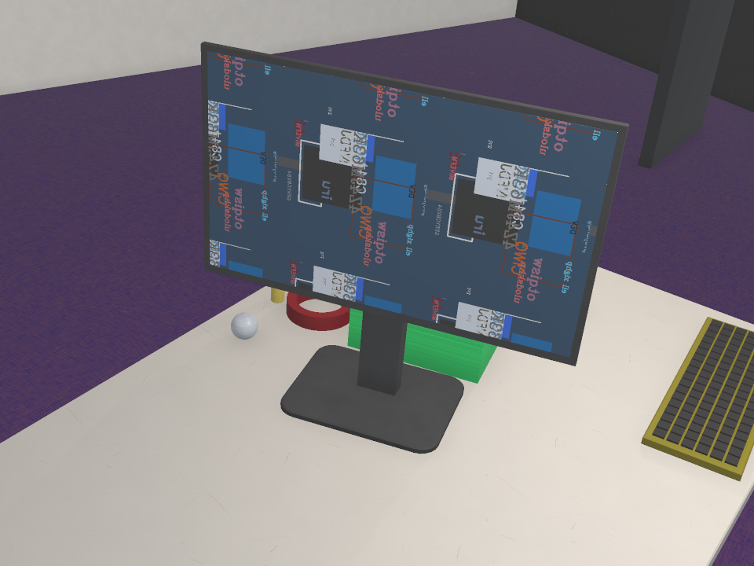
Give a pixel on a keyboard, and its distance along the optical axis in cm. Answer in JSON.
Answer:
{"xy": [710, 402], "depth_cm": 137.5}

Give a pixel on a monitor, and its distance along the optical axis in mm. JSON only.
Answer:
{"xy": [402, 223], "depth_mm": 1203}

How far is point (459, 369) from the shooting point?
140.0 centimetres

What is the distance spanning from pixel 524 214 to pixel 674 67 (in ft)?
9.968

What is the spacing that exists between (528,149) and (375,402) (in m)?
0.419

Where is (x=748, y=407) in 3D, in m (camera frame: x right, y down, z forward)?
(0.515, 0.172, 1.372)

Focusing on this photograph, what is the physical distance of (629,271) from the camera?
11.042 ft

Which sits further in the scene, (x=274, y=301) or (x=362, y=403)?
(x=274, y=301)

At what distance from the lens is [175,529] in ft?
3.675

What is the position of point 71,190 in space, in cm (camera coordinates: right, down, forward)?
(-109.8, -33.2, 356.8)

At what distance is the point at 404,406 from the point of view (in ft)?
4.357

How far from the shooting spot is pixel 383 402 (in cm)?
133.2

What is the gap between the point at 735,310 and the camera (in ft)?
10.498

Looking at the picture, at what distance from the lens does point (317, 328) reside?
58.36 inches

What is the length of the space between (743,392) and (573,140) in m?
0.540

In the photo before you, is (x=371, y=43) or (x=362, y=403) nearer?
(x=362, y=403)

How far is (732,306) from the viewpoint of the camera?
126.76 inches

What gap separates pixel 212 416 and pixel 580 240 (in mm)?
526

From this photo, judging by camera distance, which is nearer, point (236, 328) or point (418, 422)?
point (418, 422)
